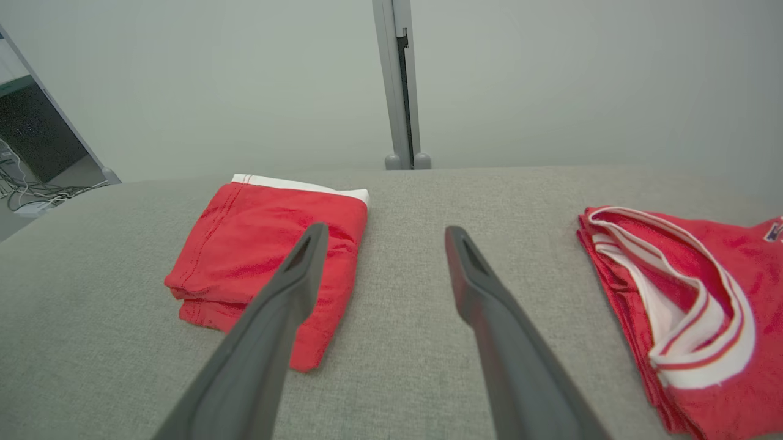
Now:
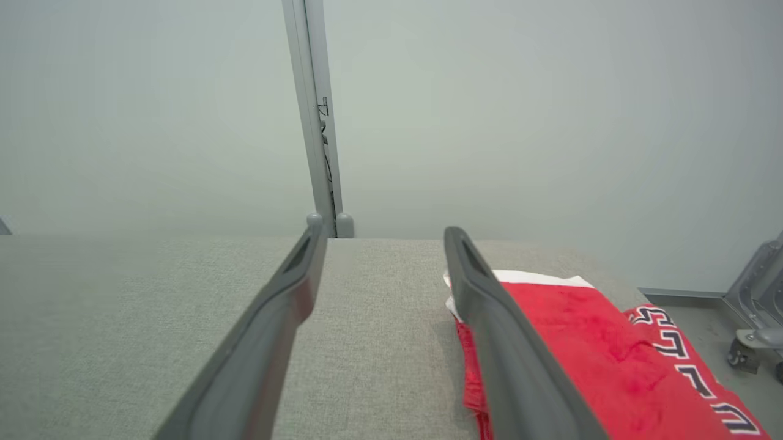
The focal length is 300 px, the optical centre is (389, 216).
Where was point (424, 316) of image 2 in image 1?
[540, 229]
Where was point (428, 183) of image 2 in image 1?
[512, 115]
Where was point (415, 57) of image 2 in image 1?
out of view
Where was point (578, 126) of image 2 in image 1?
[695, 38]
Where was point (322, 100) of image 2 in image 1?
[401, 31]
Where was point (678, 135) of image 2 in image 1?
out of view
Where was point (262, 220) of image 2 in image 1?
[342, 165]
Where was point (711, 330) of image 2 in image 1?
out of view
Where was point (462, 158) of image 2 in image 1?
[553, 85]
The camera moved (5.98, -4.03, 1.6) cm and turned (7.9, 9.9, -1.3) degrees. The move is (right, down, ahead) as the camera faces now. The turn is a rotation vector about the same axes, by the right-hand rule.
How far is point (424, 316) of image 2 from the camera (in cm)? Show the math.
Same point in image 1: (540, 229)
Lens distortion: small
Without the rotation = (540, 229) rotated by (-7.9, -9.9, 1.3) degrees = (481, 271)
Disparity in x = 481 − 424 = 57 px
Pixels from centre = 481 − 389 = 92 px
Depth = (focal length × move right − pixels from centre × move ahead) / disparity = (300 × 5.98 − 92 × 1.6) / 57 = (1794 − 147.2) / 57 = 1646.8 / 57 = 28.9 cm
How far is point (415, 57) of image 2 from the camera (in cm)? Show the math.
Same point in image 1: out of view, so can't triangulate
Depth ≈ 52.3 cm
